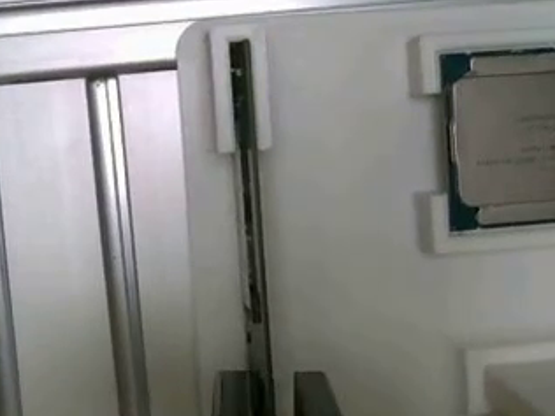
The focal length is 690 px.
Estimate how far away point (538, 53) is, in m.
0.203
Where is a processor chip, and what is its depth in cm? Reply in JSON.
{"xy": [522, 139], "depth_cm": 20.0}
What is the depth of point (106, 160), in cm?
21.7
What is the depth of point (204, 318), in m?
0.210
